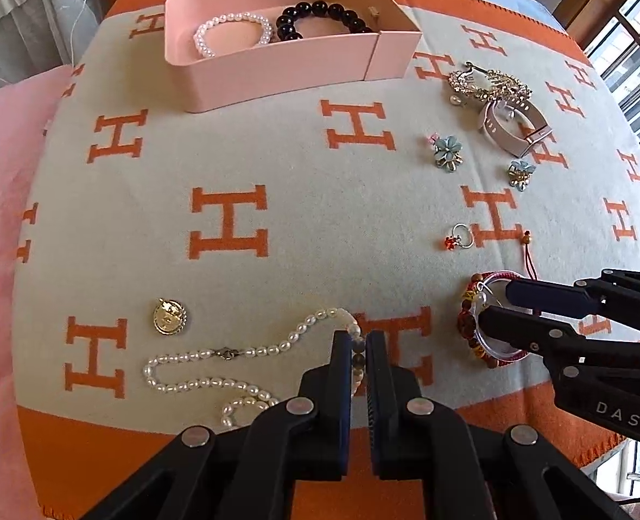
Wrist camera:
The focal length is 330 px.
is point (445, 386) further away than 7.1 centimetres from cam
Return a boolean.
true
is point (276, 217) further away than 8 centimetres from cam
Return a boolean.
true
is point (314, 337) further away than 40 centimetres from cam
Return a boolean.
false
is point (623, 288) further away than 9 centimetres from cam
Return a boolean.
true
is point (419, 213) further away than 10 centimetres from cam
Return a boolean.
true
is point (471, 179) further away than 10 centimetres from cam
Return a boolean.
true
